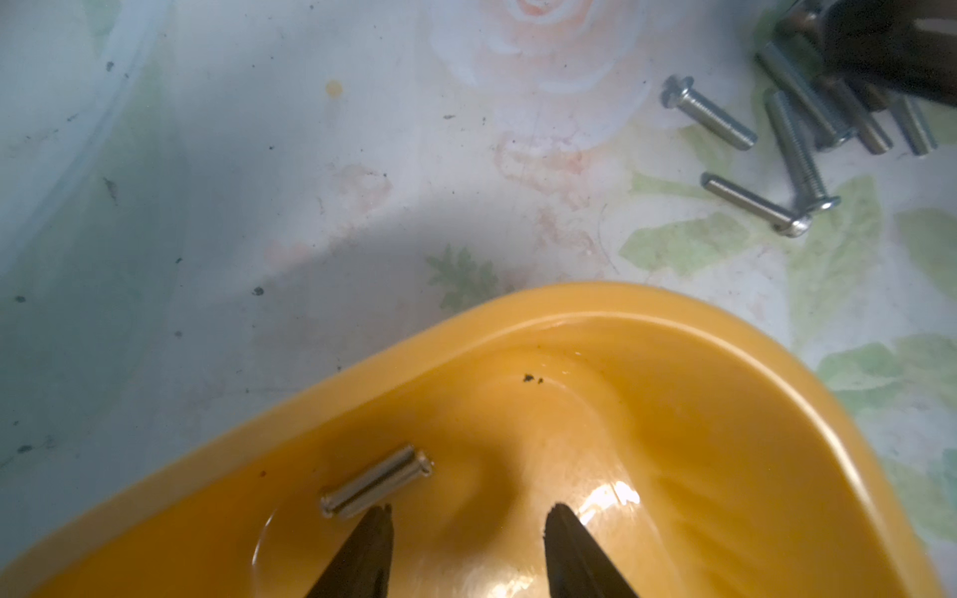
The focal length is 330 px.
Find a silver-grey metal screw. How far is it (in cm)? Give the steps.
Location: (679, 96)
Edges: (665, 84), (757, 138)
Span in the image = √((757 - 665)² + (138 - 84)²) = 107 px
Actual span ≈ 3.7 cm
Distance = focal length · actual span / span in the image = 330 · 3.7 / 107 = 11.4 cm
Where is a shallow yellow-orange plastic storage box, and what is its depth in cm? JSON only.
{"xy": [606, 399], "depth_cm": 10.9}
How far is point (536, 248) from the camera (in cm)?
11.7
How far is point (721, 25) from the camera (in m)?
0.121
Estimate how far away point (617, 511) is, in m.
0.112
